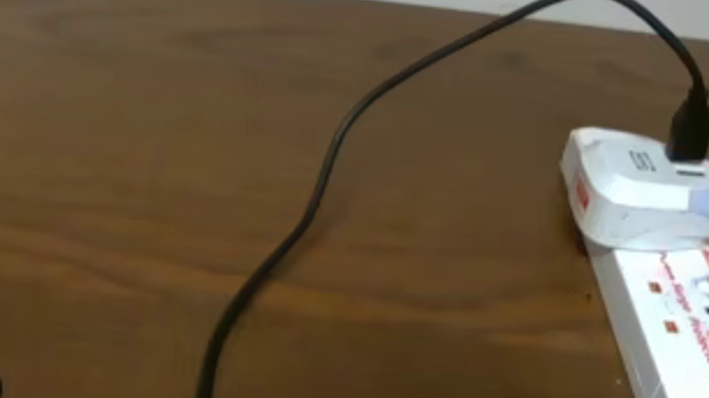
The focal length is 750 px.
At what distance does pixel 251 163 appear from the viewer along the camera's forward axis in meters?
0.411

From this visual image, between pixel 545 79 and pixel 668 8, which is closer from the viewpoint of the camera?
pixel 545 79

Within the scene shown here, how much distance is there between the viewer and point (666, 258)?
0.350 metres

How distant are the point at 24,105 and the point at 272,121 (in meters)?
0.146

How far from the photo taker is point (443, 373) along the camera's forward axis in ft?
1.026

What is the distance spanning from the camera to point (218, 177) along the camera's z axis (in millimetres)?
399

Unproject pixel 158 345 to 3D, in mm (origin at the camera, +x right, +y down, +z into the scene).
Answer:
(-79, 58, 309)

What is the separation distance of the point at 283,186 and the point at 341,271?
69 mm

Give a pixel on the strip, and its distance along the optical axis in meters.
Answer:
(677, 338), 0.312 meters

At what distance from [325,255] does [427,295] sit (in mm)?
51

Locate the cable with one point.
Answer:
(318, 190)

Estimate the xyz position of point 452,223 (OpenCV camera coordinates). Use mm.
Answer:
(50, 12, 388)

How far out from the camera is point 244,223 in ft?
1.223

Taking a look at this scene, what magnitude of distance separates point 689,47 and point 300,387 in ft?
1.484

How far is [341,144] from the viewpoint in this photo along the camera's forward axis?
43.5 centimetres

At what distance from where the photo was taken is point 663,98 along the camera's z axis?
1.689 ft

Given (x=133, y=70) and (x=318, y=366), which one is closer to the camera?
(x=318, y=366)

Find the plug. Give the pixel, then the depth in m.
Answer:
(647, 179), 0.345 m

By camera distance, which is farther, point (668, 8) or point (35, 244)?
point (668, 8)

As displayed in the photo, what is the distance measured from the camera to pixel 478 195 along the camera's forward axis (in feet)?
1.337
